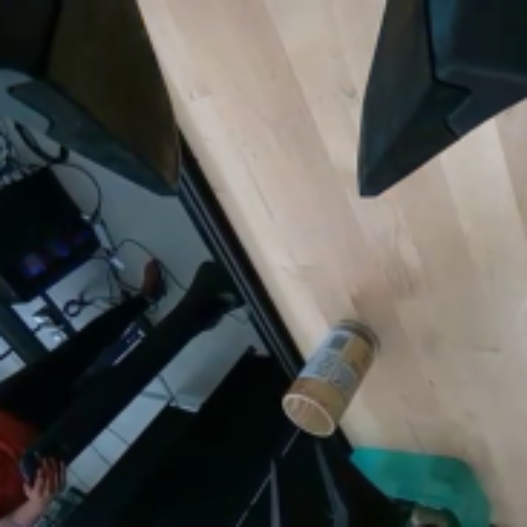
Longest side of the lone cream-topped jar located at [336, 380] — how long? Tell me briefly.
It's 0.124 m long.
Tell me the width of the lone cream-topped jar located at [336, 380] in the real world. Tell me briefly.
Somewhere near 0.057 m.
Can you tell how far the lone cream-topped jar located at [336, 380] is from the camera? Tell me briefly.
The lone cream-topped jar located at [336, 380] sits about 0.466 m away.
